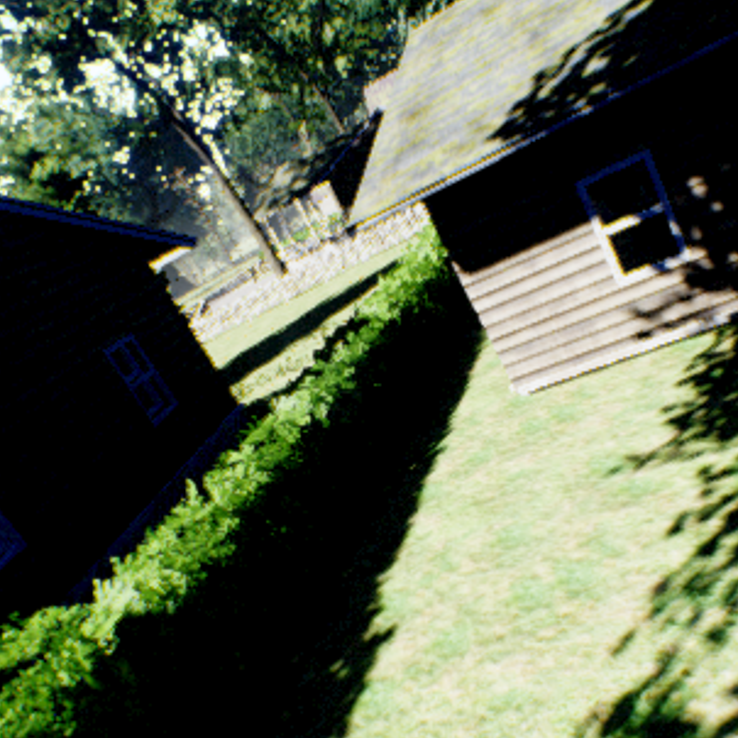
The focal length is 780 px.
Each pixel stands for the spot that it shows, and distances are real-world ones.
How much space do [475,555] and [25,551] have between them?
6286mm

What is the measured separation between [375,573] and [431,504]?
140 cm

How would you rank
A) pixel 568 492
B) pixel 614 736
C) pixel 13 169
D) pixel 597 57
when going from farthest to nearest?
1. pixel 13 169
2. pixel 597 57
3. pixel 568 492
4. pixel 614 736

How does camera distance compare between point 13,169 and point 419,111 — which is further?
point 13,169

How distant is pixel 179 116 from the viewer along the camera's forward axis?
43.5 metres

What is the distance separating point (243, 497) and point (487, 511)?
2.91 m

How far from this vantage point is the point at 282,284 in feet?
142

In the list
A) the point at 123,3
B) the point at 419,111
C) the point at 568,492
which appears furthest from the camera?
the point at 123,3

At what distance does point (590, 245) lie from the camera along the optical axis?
35.9 ft

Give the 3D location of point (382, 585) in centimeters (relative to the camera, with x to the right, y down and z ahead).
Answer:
(17, 256, 898)

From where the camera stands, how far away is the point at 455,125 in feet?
35.8

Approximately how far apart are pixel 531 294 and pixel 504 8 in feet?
16.6

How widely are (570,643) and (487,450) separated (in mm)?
4814

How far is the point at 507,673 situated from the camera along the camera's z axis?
21.0 ft

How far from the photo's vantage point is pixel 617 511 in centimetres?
781

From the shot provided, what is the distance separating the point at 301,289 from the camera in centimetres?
4634

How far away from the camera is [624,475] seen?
841 centimetres

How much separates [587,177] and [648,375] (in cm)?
279

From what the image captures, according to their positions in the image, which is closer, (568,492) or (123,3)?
(568,492)

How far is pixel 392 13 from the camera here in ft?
175

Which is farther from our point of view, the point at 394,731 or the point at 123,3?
the point at 123,3

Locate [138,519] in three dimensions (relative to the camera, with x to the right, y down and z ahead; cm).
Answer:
(-371, 250, 1287)

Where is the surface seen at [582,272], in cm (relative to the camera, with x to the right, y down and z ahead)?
(308, -134, 1113)
